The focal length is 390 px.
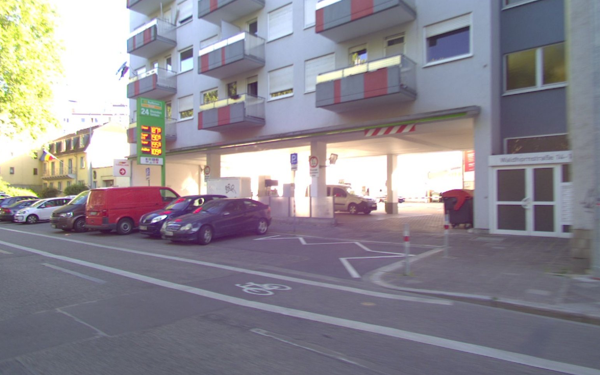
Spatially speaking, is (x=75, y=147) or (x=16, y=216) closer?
(x=16, y=216)

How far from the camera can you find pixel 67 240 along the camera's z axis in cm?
1396

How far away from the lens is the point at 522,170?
12.1 meters

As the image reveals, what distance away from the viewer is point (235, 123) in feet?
60.2

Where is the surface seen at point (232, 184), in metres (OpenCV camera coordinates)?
(-3.69, -0.17, 21.13)

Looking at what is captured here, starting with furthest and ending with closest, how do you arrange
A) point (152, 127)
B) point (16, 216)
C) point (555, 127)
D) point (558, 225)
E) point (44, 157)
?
point (44, 157)
point (16, 216)
point (152, 127)
point (555, 127)
point (558, 225)

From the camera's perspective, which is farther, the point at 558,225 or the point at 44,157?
the point at 44,157

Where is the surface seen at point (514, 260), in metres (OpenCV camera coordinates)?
(4.37, 1.45, 8.20)

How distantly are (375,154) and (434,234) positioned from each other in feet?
39.3

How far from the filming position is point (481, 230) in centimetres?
1274

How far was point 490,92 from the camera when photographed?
41.4 feet

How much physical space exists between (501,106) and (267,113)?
32.1 feet

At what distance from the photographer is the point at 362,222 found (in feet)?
57.0

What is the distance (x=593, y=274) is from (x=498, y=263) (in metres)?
1.59

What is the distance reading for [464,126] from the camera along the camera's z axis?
14706mm

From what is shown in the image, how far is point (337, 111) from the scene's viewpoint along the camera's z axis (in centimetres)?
1614

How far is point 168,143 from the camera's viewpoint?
2388 centimetres

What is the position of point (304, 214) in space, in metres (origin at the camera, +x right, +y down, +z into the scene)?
(0.20, 1.16, 17.33)

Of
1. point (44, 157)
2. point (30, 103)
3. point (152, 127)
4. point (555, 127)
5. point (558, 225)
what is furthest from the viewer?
point (44, 157)

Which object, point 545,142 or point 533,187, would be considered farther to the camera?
point 545,142

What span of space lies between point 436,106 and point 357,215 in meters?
9.49

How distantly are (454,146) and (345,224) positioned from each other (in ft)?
28.1

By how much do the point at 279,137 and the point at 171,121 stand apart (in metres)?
9.33
